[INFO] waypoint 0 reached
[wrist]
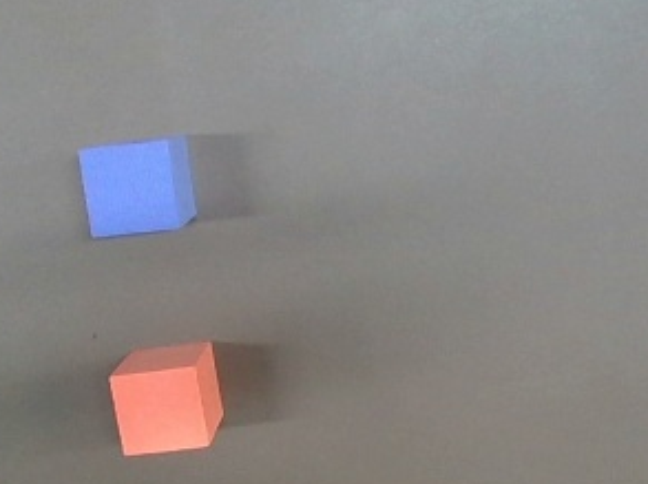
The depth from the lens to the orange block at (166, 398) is 60.3 cm.
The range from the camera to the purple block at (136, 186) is 57.0 cm.
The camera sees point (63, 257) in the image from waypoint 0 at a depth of 65.1 cm.
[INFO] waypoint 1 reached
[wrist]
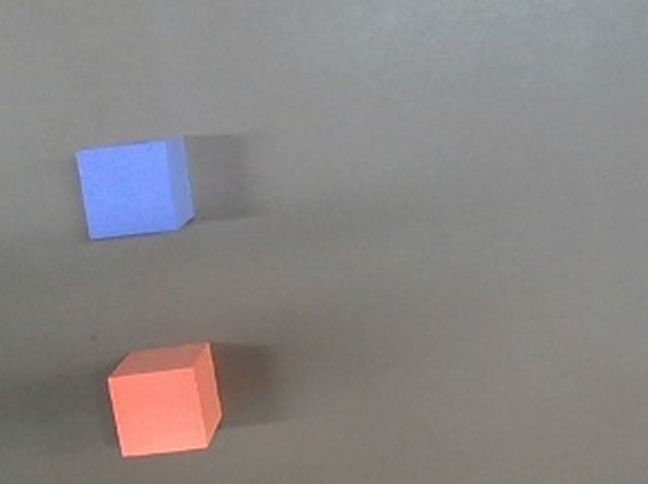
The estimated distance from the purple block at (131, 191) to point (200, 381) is 14.5 cm.
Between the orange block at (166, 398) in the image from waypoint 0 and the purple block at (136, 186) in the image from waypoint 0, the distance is 15.0 cm.
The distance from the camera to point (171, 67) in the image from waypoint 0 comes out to 61.6 cm.
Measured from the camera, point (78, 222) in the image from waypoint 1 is 64.4 cm away.
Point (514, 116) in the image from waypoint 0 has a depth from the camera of 60.8 cm.
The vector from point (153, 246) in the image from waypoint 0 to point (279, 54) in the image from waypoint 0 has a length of 17.0 cm.
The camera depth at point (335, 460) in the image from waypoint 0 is 67.1 cm.
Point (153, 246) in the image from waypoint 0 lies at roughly 64.5 cm from the camera.
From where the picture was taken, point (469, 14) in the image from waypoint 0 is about 59.5 cm away.
